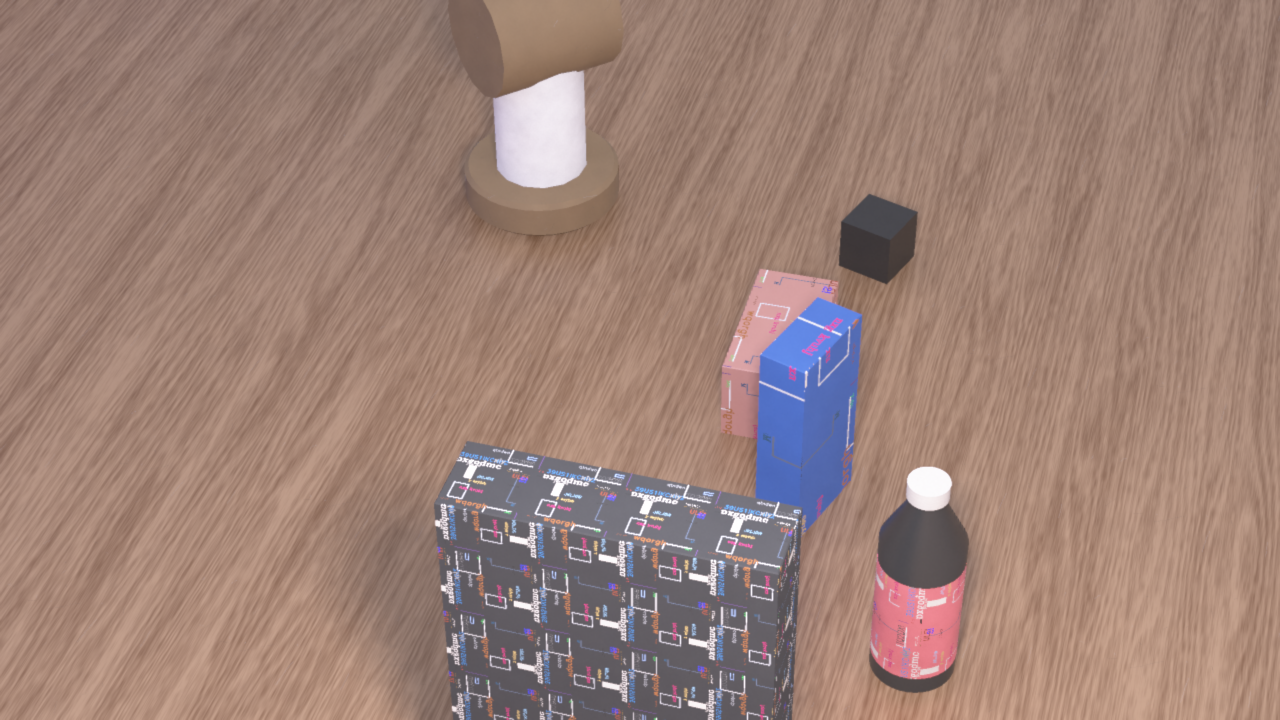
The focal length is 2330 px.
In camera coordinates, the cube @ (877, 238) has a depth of 2.03 m.
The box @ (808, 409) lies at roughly 1.73 m from the camera.
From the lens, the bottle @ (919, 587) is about 1.62 m away.
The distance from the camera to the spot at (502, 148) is 2.10 m.
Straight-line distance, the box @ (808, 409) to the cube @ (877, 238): 0.34 m.
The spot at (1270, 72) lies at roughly 2.30 m from the camera.
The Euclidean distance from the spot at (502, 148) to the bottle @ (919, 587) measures 0.67 m.
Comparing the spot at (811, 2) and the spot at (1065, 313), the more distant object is the spot at (811, 2).
